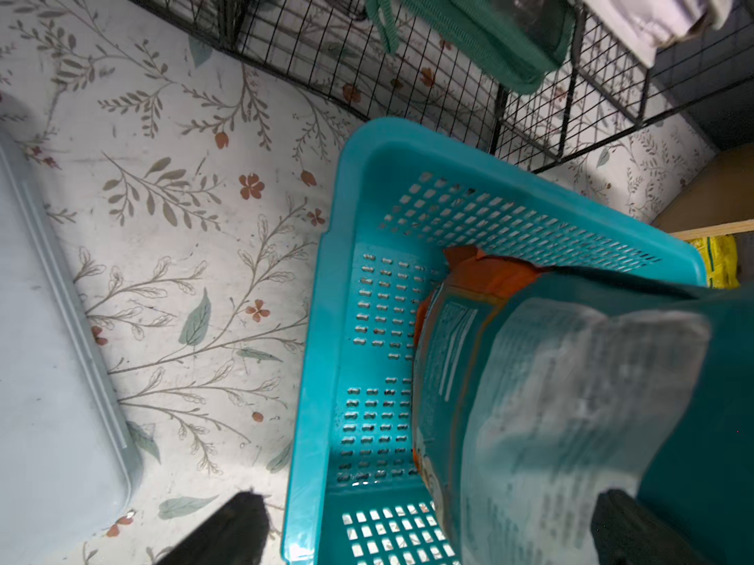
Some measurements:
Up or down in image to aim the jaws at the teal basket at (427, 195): up
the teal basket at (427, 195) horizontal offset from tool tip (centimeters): right by 0.2
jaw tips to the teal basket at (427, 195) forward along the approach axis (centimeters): 16.3
